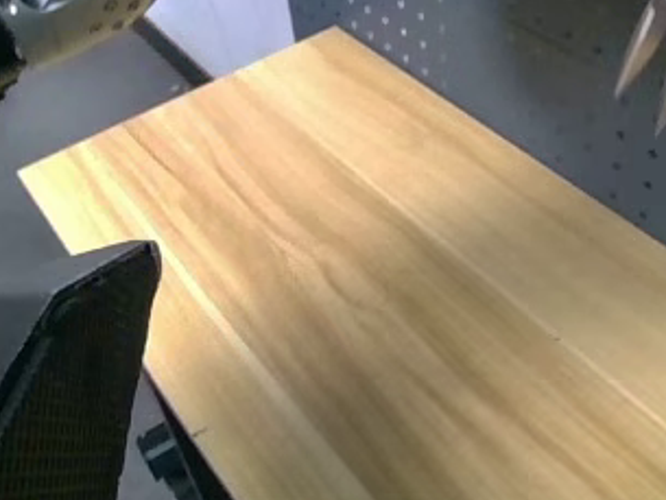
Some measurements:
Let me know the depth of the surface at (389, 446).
43.8 cm.
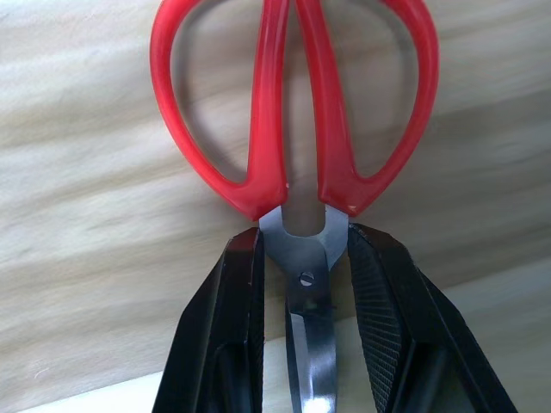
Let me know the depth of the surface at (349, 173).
9.1 cm.
